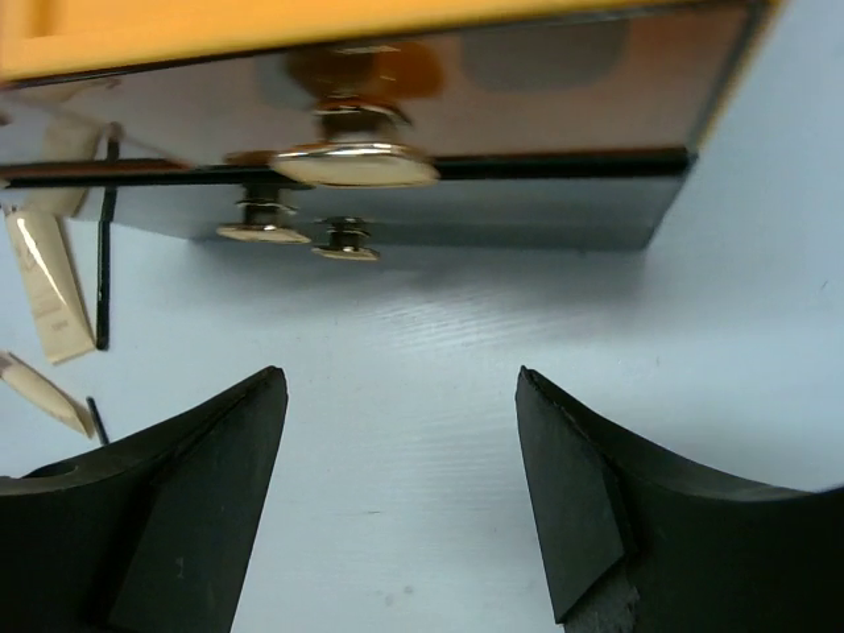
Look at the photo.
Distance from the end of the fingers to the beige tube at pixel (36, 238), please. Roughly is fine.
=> About 417 mm.
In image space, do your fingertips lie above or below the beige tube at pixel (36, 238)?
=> Below.
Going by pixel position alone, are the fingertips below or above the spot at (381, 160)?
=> Below.
